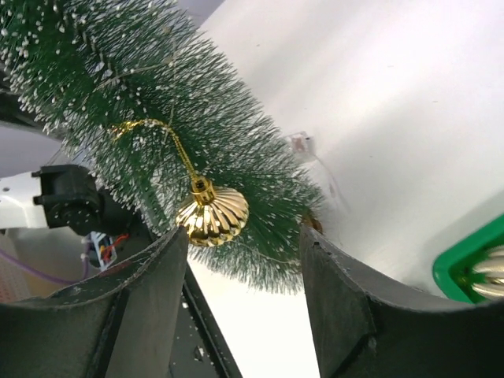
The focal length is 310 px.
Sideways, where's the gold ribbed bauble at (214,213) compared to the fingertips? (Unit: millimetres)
My estimate is 15 millimetres left.
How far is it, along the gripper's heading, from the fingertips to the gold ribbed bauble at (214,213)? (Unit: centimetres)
1.1 centimetres from the fingertips.
